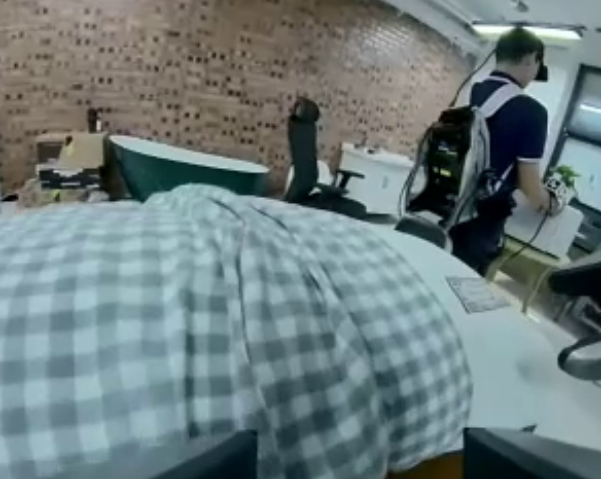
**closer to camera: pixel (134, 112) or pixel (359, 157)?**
Pixel (134, 112)

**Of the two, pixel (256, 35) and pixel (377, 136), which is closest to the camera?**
Pixel (256, 35)

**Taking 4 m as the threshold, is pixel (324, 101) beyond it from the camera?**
No

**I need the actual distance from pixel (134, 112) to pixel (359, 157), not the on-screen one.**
2.36 m

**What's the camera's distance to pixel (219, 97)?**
2.91 m

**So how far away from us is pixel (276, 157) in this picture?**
3.40 m

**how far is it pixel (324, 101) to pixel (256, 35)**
1.00 m

